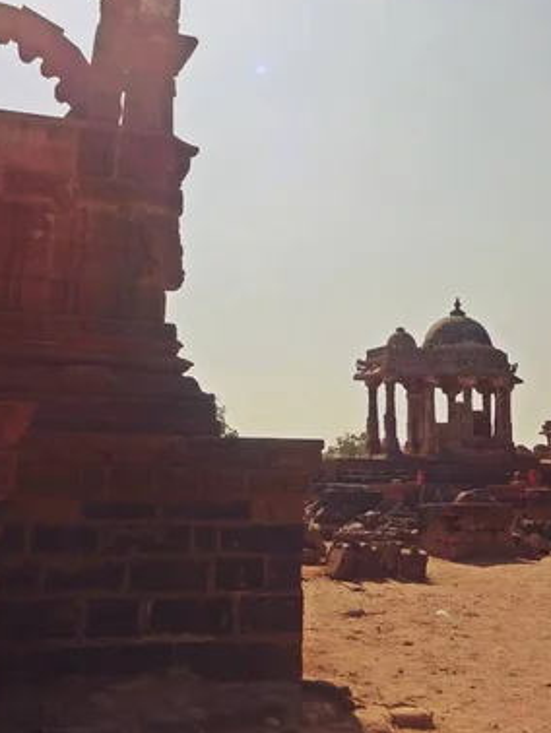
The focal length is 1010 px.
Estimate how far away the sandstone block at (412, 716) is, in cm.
658.6
